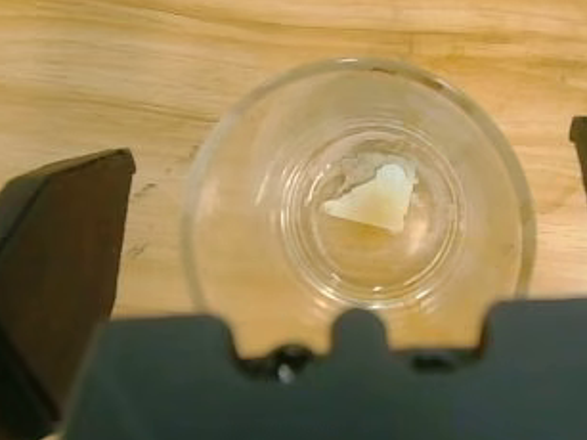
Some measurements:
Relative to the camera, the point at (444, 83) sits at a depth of 18.7 cm.
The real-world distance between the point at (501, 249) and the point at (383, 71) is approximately 7.3 cm.
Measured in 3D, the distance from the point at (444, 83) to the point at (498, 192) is 4.2 cm.
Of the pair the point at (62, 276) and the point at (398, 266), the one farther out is the point at (398, 266).
